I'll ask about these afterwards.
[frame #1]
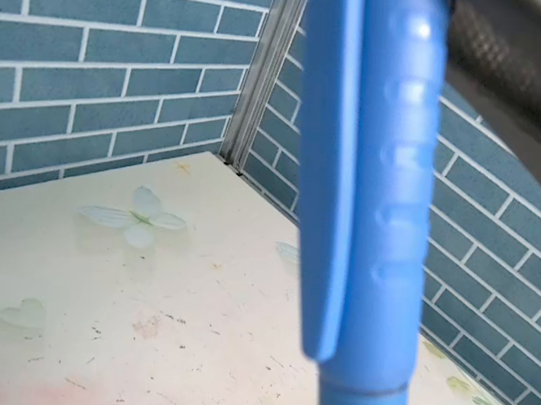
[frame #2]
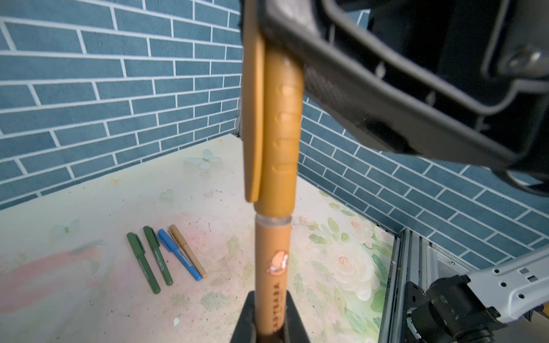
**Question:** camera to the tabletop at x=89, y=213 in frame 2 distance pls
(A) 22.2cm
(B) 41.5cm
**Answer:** (B) 41.5cm

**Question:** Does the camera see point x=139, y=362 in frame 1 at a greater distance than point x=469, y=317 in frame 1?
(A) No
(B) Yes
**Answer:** (A) No

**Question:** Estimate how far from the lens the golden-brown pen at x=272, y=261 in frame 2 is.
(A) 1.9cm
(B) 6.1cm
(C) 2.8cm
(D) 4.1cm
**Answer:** (B) 6.1cm

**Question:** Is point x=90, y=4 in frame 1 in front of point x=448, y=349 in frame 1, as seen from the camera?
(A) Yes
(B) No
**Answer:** (A) Yes

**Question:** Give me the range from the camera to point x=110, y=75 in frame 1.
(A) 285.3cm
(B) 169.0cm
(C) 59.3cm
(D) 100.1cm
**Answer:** (C) 59.3cm

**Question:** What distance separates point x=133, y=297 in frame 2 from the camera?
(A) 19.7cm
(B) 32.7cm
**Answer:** (B) 32.7cm

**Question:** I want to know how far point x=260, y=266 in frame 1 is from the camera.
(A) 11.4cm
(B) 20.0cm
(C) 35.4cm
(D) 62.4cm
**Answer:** (D) 62.4cm

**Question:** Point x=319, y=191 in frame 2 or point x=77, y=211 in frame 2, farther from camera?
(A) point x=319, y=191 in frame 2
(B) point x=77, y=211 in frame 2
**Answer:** (A) point x=319, y=191 in frame 2

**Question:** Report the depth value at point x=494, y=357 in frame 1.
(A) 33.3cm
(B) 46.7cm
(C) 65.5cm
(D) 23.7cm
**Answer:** (C) 65.5cm

